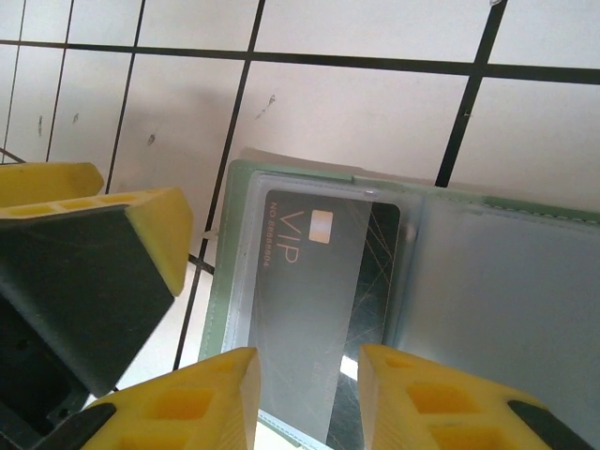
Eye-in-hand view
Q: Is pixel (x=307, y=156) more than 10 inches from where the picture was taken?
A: Nope.
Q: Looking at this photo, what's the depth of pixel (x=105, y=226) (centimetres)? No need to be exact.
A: ~10 centimetres.
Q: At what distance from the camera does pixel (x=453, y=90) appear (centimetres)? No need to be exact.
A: ~12 centimetres.
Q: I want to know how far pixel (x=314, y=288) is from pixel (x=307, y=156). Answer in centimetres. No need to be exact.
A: ~5 centimetres.
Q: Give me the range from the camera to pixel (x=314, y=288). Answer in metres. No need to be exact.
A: ~0.14 metres.
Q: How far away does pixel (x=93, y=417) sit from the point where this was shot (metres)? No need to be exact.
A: ~0.06 metres.
